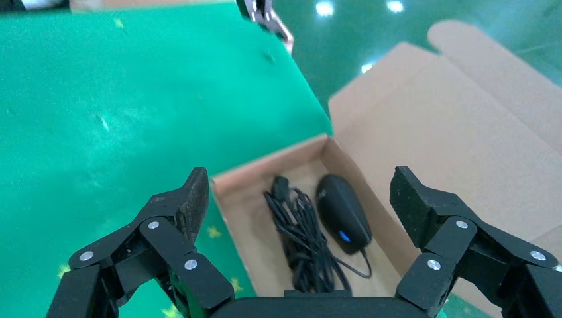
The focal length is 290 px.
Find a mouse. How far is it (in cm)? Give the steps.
Pixel: (343, 214)
Edge pixels: (323, 177), (360, 250)
Size in the image = sqrt((360 - 323)^2 + (250 - 177)^2) = 82 px
True size: about 10.2 cm
Depth = focal length * true size / size in the image = 290 * 10.2 / 82 = 36.1 cm
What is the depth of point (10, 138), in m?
0.37
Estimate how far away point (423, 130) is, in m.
0.34
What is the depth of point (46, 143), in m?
0.38
